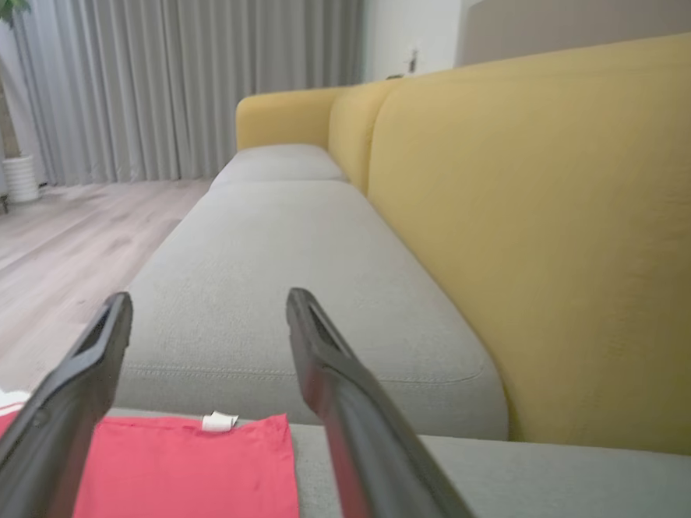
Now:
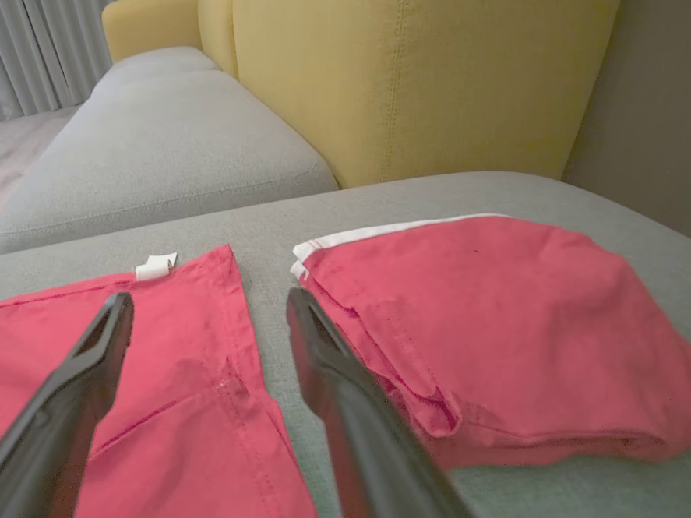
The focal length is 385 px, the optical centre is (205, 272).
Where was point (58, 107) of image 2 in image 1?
[178, 178]
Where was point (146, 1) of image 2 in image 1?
[282, 98]
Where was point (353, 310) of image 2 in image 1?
out of view
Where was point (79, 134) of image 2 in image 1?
[194, 242]
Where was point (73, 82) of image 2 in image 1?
[196, 156]
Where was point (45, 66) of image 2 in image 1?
[175, 140]
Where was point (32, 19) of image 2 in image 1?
[174, 99]
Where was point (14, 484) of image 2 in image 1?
on the gripper
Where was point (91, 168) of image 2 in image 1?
[201, 302]
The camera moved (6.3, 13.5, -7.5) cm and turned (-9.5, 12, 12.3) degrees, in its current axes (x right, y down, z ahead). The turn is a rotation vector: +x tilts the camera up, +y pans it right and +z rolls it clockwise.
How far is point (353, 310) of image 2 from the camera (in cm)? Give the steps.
In image 1: out of view, so can't triangulate
Estimated depth ≈ 21.1 cm
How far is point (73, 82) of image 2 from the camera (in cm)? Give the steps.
In image 1: (196, 156)
Lens distortion: small
Corrected for the turn = (196, 156) rotated by (9.5, -12, -12.3) degrees = (76, 91)
Parallax in y = 91 - 82 = 9 px, too small to triangulate
Estimated depth ≈ 321.9 cm
